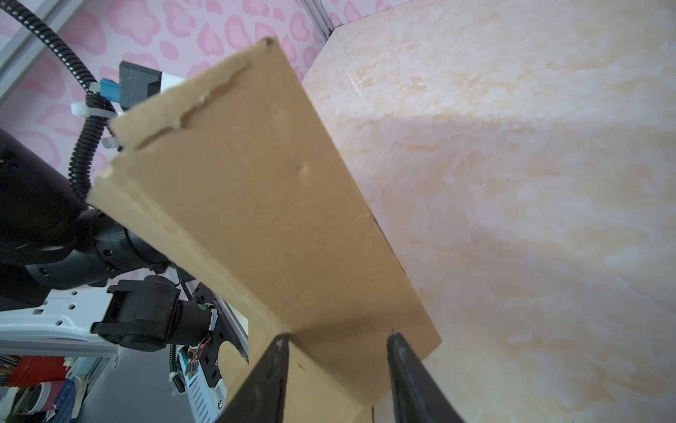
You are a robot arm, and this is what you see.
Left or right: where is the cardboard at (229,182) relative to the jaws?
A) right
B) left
B
